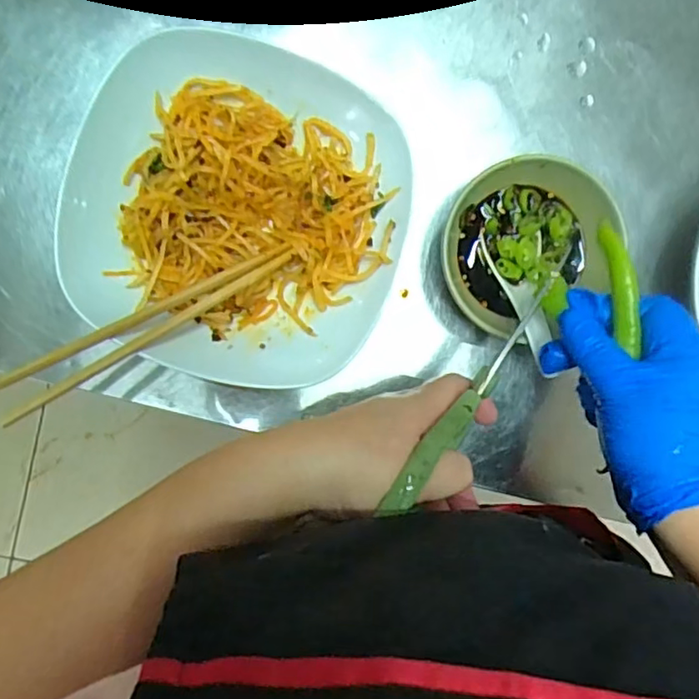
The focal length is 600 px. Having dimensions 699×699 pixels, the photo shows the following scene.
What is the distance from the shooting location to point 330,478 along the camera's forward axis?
10.78 inches

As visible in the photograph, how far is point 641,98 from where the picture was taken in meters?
0.429

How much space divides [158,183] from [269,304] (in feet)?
0.330

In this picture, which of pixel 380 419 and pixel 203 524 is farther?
pixel 380 419

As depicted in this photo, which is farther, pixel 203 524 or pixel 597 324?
pixel 597 324

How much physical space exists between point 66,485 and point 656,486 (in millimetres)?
1147

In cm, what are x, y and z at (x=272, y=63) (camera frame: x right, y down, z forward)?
(-4.6, -17.2, 36.4)

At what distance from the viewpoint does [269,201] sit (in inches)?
15.24

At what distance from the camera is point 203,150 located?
0.373m

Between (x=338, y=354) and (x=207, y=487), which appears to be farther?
(x=338, y=354)

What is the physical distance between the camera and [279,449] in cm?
27.4

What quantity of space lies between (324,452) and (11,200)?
0.904 feet

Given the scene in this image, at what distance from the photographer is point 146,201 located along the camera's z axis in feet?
1.220

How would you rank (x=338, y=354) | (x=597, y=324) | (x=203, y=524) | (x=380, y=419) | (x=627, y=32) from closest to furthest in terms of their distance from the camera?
(x=203, y=524) → (x=380, y=419) → (x=597, y=324) → (x=338, y=354) → (x=627, y=32)

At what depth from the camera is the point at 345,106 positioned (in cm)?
37.0

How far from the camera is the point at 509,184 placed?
1.274ft

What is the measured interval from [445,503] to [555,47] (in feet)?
1.047

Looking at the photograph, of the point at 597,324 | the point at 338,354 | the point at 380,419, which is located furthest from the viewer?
the point at 338,354

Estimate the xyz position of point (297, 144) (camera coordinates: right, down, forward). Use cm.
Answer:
(-3.4, -13.2, 39.1)

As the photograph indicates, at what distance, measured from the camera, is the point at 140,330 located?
0.358 m

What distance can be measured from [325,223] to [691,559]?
26.4 centimetres

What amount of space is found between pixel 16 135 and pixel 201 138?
0.410 feet

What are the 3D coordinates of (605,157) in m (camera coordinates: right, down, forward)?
(0.182, -0.137, 0.430)
